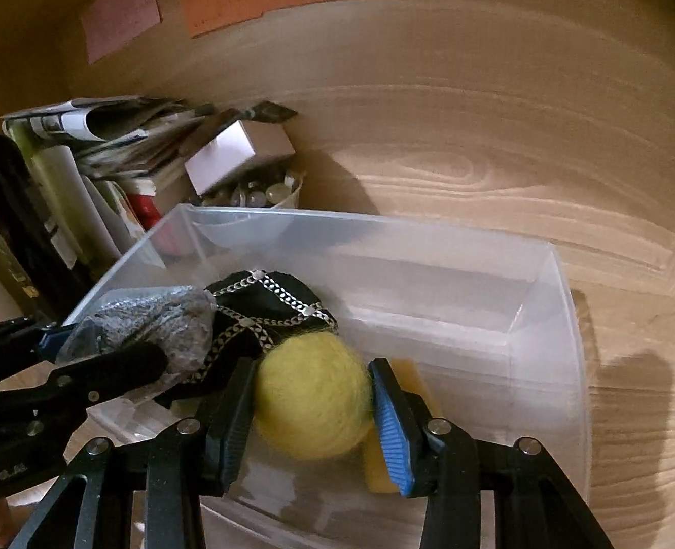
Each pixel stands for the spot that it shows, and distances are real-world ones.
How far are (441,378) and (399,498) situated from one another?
0.075m

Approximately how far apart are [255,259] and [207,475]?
180 mm

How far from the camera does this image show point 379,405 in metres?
0.102

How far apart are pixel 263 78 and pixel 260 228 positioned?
0.513 feet

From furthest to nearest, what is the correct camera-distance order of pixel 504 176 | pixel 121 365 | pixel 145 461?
1. pixel 504 176
2. pixel 121 365
3. pixel 145 461

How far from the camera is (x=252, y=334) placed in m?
0.151

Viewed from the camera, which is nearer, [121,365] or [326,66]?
[121,365]

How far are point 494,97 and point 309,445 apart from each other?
26.2 centimetres

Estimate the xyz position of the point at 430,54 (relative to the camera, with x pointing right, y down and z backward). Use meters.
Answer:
(0.076, -0.171, -0.191)

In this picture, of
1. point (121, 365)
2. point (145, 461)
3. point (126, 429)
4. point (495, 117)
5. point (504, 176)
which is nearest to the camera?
point (145, 461)

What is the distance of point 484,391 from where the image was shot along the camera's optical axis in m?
0.162

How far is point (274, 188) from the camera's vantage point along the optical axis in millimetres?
246

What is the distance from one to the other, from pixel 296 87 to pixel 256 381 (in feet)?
0.809

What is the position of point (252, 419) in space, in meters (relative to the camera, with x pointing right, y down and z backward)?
(-0.029, 0.050, -0.097)

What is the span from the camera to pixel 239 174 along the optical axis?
0.240m

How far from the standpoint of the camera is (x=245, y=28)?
208 mm

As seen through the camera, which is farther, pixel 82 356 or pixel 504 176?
pixel 504 176

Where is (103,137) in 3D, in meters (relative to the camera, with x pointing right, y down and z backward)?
(-0.192, -0.120, -0.189)

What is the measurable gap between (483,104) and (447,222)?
0.118 m

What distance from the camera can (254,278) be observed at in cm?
20.8

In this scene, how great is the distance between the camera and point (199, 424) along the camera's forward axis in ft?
0.238

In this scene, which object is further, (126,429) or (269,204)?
(269,204)

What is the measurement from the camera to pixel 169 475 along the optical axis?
0.170 ft
